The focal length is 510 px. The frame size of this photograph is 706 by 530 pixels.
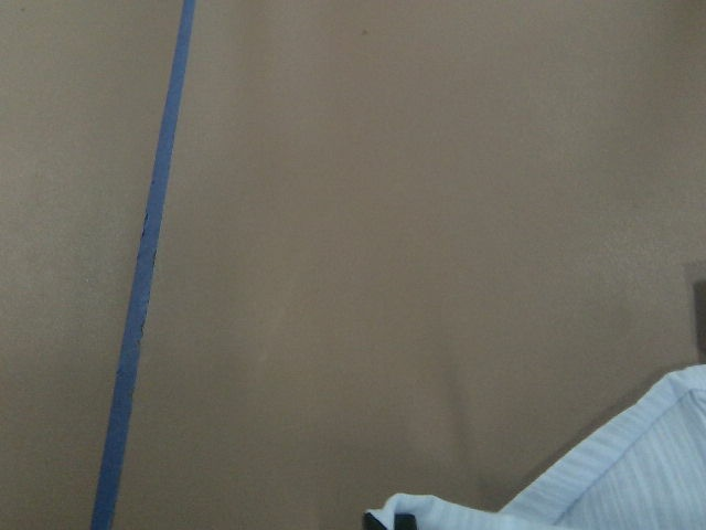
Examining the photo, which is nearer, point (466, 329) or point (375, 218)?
point (466, 329)

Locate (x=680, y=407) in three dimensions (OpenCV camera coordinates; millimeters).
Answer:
(128, 55, 201)

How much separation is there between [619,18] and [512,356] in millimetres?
216

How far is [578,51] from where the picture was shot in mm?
289

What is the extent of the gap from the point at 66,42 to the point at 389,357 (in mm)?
320

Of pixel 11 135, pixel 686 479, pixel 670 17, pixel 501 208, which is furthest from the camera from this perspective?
pixel 11 135

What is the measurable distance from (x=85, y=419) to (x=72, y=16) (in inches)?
11.68

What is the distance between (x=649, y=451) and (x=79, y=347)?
0.255 m

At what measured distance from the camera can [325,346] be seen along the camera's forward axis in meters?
0.234

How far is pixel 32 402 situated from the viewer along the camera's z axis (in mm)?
240

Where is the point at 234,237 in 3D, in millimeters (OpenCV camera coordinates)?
(-62, -16, 266)

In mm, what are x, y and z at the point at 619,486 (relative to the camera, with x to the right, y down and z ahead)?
(100, 82, 192)

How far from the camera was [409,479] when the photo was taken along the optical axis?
0.673 feet

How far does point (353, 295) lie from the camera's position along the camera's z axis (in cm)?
24.3

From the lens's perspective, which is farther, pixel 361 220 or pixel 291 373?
pixel 361 220

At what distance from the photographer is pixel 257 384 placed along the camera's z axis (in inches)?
9.07

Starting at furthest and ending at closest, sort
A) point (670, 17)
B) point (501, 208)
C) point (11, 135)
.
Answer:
point (11, 135), point (670, 17), point (501, 208)

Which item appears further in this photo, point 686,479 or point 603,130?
point 603,130

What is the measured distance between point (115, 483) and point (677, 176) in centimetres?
29.5

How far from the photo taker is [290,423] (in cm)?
22.1

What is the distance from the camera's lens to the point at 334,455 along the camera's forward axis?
8.39 inches

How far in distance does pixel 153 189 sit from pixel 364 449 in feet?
0.602

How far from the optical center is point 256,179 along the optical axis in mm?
281
